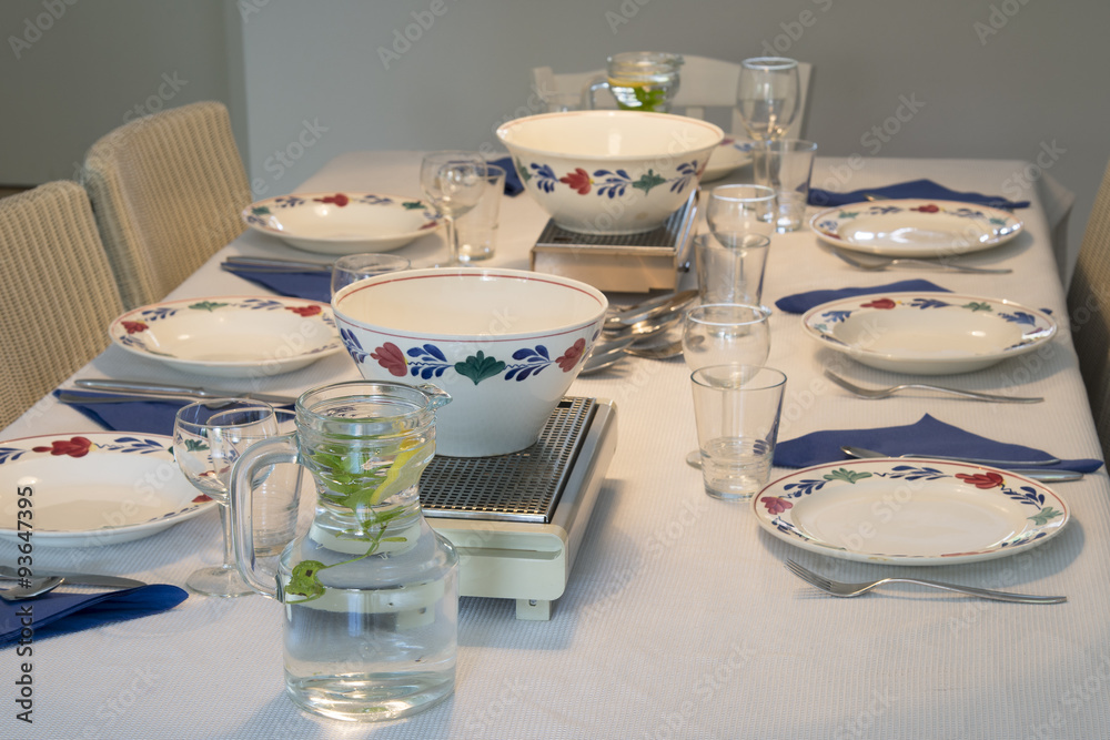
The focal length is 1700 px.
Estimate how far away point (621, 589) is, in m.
1.297
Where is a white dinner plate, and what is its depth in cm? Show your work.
Position in the image: (909, 512)
Edge pixels: (752, 507), (1069, 516)
Apparent span = √((1069 - 752)² + (516 - 507)²) = 317 px
Actual span ≈ 25.8 cm
Distance = focal length × actual span / apparent span = 1700 × 25.8 / 317 = 138.4 cm
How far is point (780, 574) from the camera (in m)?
1.317
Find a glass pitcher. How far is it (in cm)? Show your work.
Position in the image: (361, 554)
Edge pixels: (347, 384), (371, 720)
Apparent span = √((371 - 347)² + (720 - 384)²) = 337 px
Actual span ≈ 22.5 cm
Distance = focal length × actual span / apparent span = 1700 × 22.5 / 337 = 113.5 cm
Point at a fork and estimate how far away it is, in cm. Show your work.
Position in the image: (946, 587)
Edge pixels: (788, 569), (1066, 600)
Apparent span = √((1066 - 788)² + (600 - 569)²) = 280 px
Actual span ≈ 21.1 cm
Distance = focal length × actual span / apparent span = 1700 × 21.1 / 280 = 128.1 cm
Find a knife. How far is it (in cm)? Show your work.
Position in the image: (974, 460)
Edge pixels: (840, 449), (1082, 476)
Apparent span = √((1082 - 840)² + (476 - 449)²) = 244 px
Actual span ≈ 20.8 cm
Distance = focal length × actual span / apparent span = 1700 × 20.8 / 244 = 144.9 cm
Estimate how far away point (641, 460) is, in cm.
151.6
